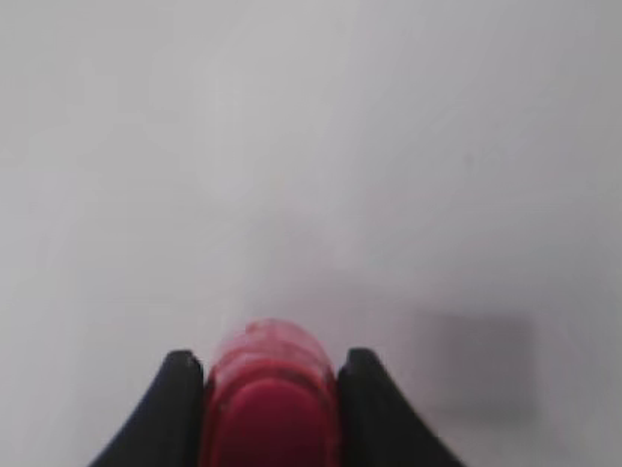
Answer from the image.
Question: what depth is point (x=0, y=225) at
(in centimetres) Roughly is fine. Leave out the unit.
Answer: 17

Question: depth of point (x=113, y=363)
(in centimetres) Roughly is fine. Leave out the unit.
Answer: 17

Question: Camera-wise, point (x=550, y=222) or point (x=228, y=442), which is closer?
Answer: point (x=228, y=442)

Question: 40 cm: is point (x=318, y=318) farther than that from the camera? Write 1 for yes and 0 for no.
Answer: 0

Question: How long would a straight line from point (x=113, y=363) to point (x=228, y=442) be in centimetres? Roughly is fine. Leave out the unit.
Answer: 8

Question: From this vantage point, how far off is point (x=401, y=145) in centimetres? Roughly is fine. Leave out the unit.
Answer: 16

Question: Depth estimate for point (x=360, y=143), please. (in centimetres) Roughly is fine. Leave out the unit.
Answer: 16

